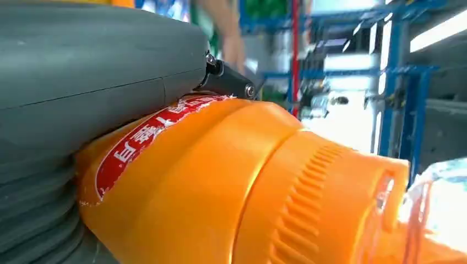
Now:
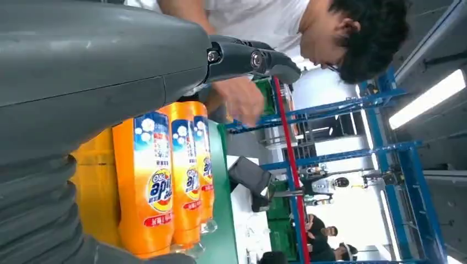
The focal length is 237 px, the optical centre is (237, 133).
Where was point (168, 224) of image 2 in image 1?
hidden
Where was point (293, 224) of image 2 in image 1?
hidden
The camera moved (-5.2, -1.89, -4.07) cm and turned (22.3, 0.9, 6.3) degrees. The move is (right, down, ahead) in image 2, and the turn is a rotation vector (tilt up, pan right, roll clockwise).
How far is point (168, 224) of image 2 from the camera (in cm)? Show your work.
Match in image 1: hidden, so can't triangulate
Depth: about 37.6 cm
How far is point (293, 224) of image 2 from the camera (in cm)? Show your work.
Match in image 1: hidden, so can't triangulate
Depth: about 256.8 cm
